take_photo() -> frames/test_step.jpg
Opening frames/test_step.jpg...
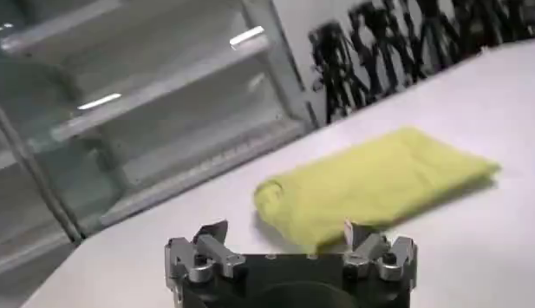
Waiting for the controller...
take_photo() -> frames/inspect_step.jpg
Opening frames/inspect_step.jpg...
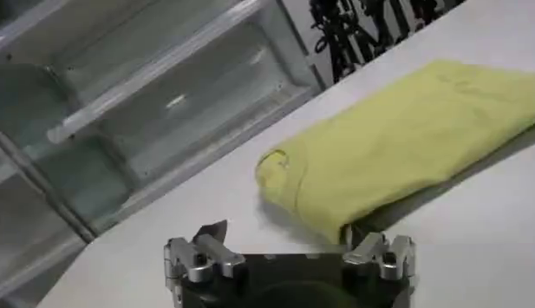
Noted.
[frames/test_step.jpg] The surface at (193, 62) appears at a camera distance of 4.8 feet.
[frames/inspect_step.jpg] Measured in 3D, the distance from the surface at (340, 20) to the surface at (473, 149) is 3.4 feet.
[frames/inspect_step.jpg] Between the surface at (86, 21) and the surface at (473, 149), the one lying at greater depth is the surface at (86, 21).
